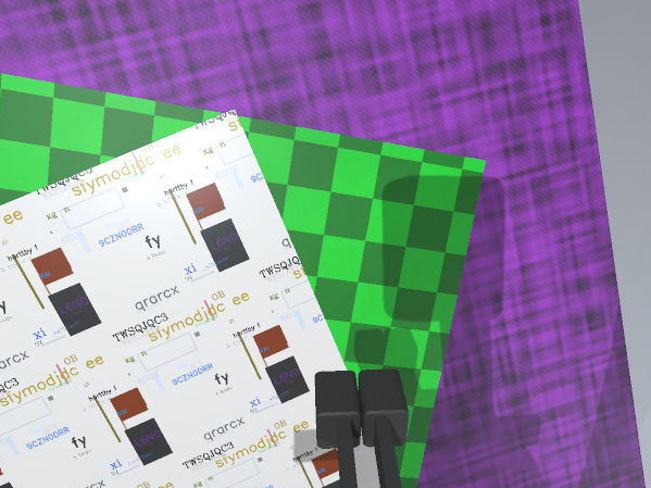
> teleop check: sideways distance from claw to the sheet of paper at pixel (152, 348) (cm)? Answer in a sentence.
To be in line with the sheet of paper at pixel (152, 348), the fingertips should slide 7.8 centimeters left.
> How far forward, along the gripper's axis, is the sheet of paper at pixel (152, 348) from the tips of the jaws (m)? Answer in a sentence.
To be level with the sheet of paper at pixel (152, 348), the gripper must still advance 0.071 meters.
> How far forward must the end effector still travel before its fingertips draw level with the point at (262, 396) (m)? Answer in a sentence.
The point at (262, 396) lies ahead of the gripper tips, along the gripper axis, by 0.068 meters.
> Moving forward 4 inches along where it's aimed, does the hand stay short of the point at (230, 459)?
no
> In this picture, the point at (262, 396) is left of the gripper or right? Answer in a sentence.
Horizontally, the point at (262, 396) is offset from the gripper to the left.
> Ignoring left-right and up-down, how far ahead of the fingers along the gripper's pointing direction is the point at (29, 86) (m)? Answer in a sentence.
Projected onto the approach axis, the distance from the fingertips to the point at (29, 86) comes to 0.103 meters.
